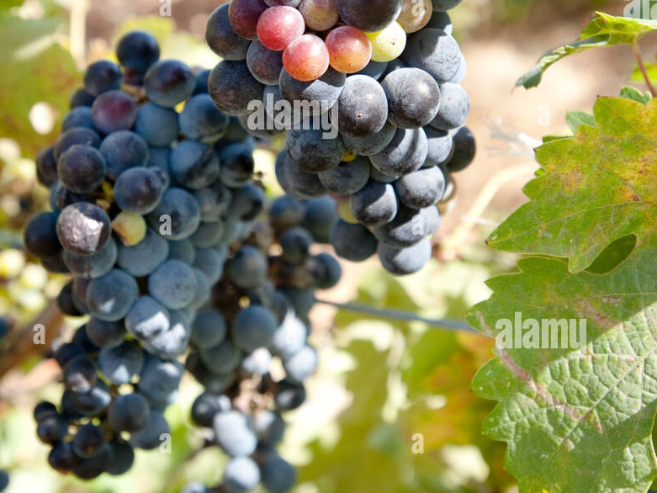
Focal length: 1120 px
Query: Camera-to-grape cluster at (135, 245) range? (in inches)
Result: roughly 11.8 inches
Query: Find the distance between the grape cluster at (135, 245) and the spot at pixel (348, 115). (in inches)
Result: roughly 3.2 inches
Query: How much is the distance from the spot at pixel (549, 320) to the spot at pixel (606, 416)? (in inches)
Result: roughly 1.0 inches
